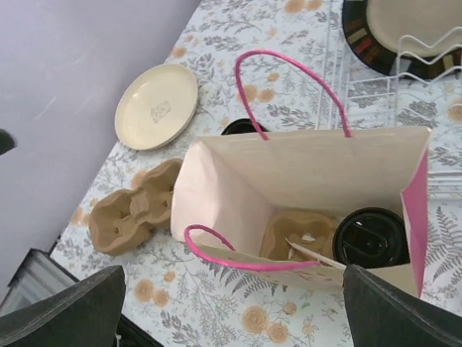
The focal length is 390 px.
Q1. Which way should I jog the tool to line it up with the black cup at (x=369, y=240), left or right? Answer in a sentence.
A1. To bring the tool in line with the black cup at (x=369, y=240), nudge it right.

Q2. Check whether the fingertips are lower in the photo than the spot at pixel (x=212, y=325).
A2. No.

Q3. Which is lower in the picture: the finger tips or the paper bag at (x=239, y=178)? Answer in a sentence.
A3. The finger tips are lower in the picture.

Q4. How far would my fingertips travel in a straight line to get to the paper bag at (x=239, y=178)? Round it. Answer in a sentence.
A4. The distance separating the paper bag from the fingertips is 31 centimeters.

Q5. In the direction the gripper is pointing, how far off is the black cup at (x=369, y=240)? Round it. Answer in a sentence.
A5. Along the tool axis, the black cup at (x=369, y=240) sits beyond the tool tip by 19 centimeters.

